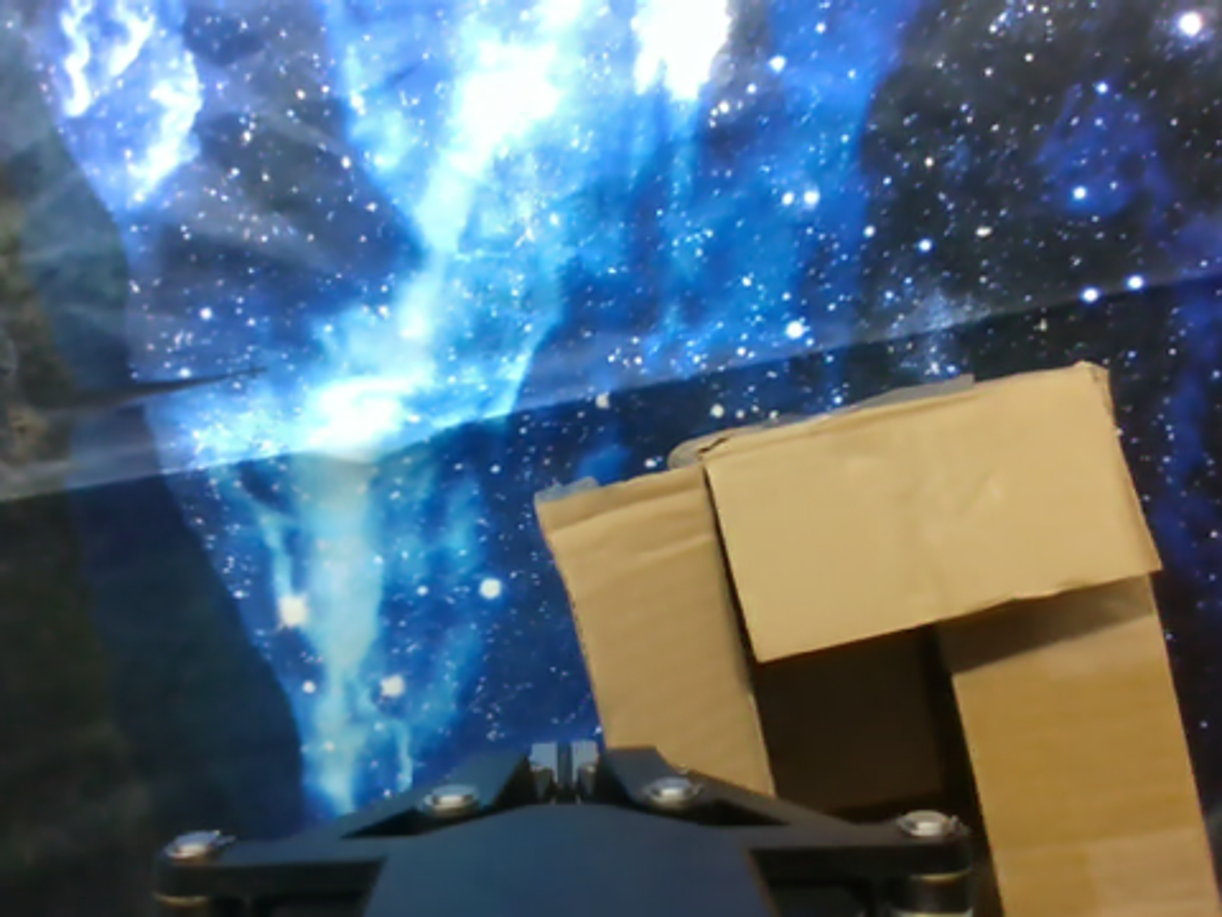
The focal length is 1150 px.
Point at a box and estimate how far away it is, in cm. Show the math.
Pixel: (861, 589)
Edge pixels: (606, 734), (1163, 633)
Apparent size = sqrt((1163 - 606)^2 + (734 - 633)^2) = 566 px
True size: about 15.5 cm
Depth = focal length * true size / apparent size = 1150 * 15.5 / 566 = 31.5 cm
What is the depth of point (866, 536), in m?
0.303
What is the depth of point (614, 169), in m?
0.444
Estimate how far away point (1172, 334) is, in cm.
44.6
